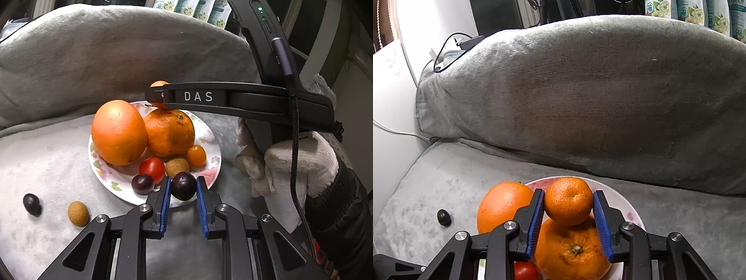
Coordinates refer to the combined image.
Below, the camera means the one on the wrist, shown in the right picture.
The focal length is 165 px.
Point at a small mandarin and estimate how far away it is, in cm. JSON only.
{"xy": [568, 201], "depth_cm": 10.7}
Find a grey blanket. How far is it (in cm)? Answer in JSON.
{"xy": [686, 224], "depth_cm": 14.6}
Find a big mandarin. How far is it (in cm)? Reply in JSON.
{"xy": [572, 254], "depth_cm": 10.6}
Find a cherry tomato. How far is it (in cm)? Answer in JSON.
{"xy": [526, 273], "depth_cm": 12.2}
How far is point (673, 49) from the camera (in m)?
0.092
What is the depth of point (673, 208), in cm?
16.6
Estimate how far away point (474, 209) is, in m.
0.219
